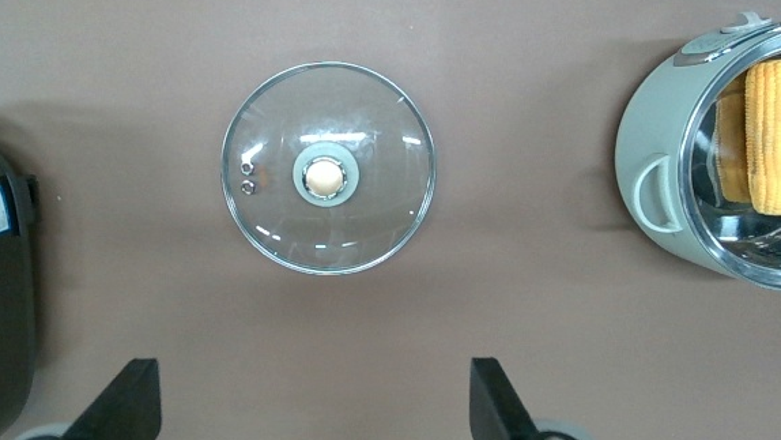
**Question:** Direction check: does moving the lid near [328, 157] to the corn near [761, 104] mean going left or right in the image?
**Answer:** right

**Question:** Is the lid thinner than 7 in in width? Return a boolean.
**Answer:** false

